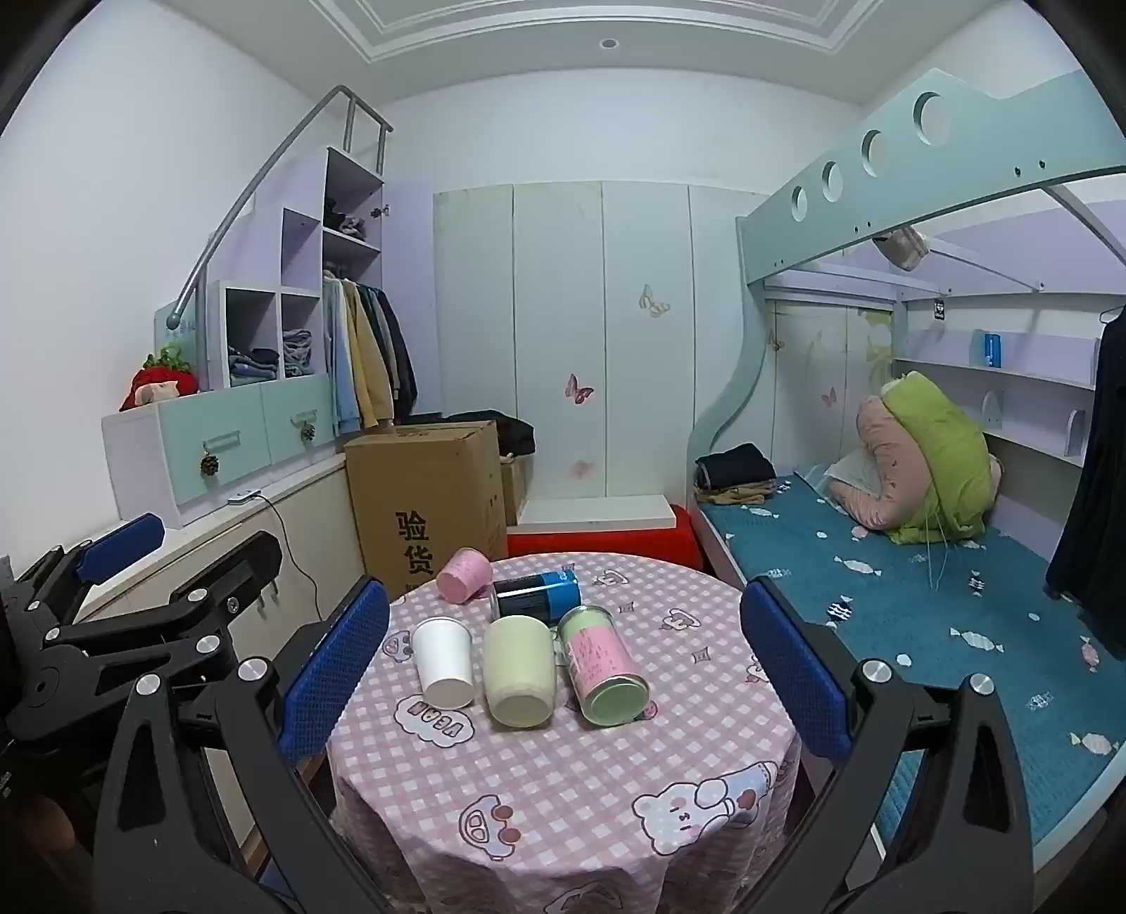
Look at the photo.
> With depth measured from the camera, does `depth(the pale green cup at (519,668)) < depth(the pink cup at (462,575))` hold?
A) yes
B) no
A)
> With view-space z negative in front of the camera, would the pink cup at (462,575) or the white paper cup at (443,661) have a z of smaller magnitude? Choose the pink cup at (462,575) or the white paper cup at (443,661).
A) the pink cup
B) the white paper cup
B)
